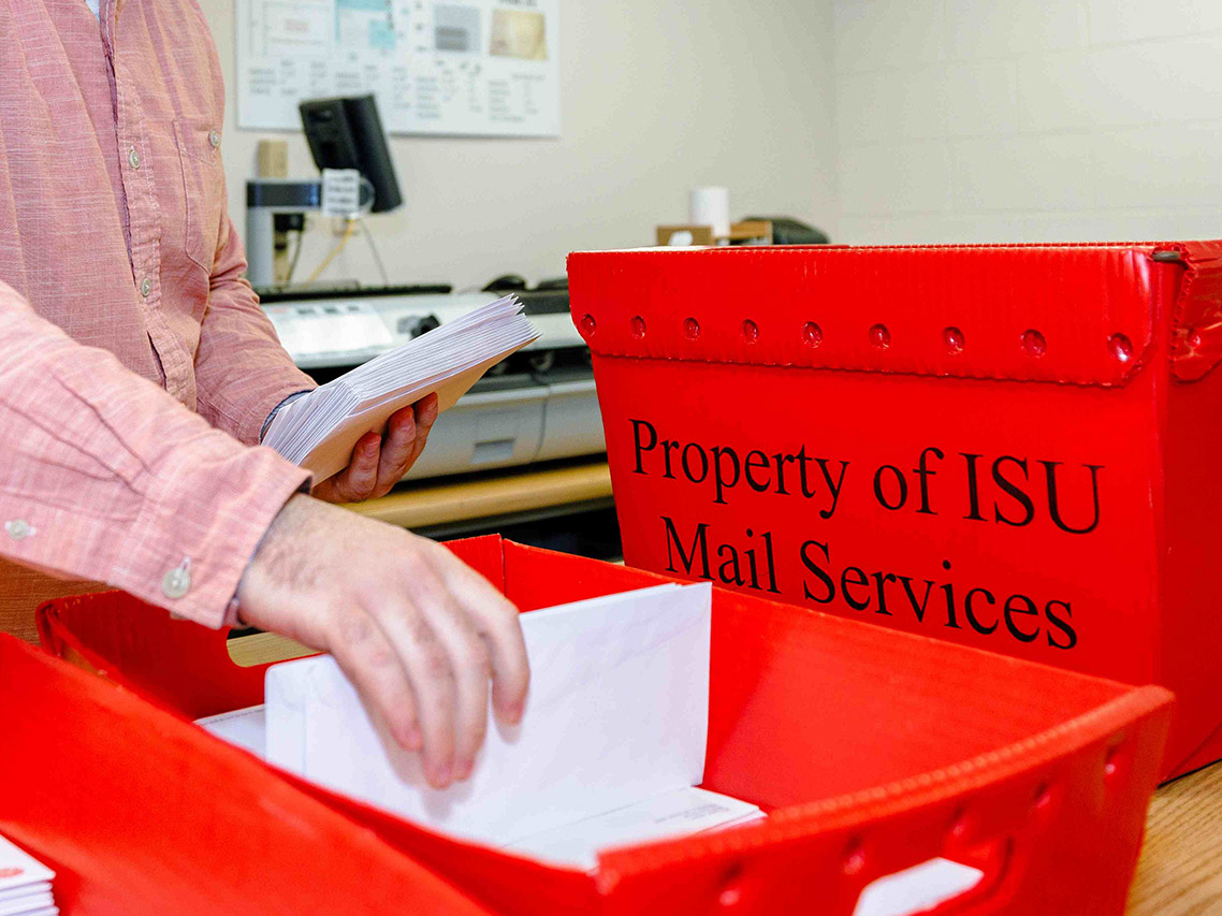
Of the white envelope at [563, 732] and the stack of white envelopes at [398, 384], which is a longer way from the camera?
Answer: The stack of white envelopes
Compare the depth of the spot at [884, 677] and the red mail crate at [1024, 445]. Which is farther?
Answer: The red mail crate at [1024, 445]
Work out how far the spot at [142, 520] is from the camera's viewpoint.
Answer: About 0.925 m
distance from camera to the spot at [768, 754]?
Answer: About 1.043 m
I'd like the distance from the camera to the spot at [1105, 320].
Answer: About 1.112 m
